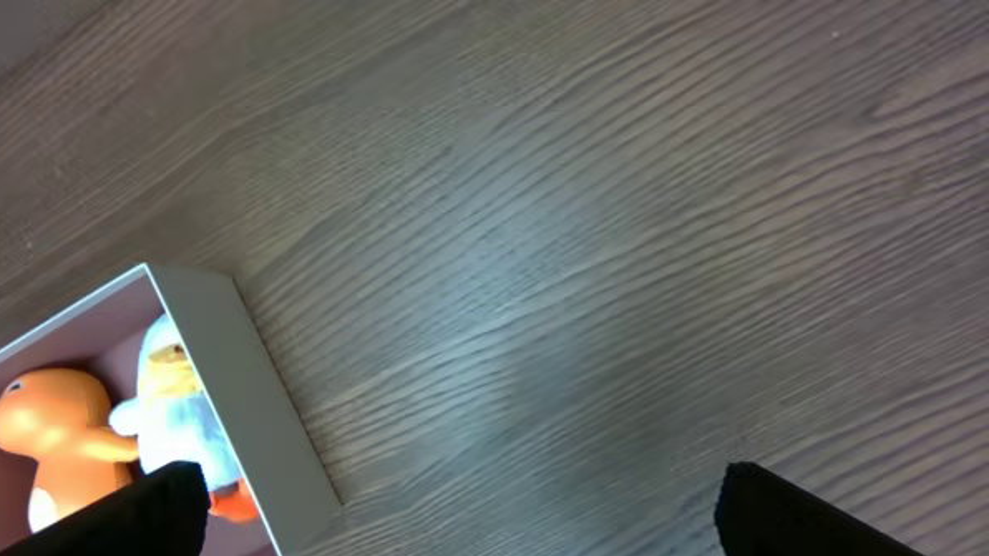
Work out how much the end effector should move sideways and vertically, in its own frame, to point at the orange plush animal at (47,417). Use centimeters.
The gripper should go 27.6 centimeters to the left and 15.2 centimeters down.
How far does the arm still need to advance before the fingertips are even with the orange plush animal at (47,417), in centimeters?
Something like 22.0 centimeters.
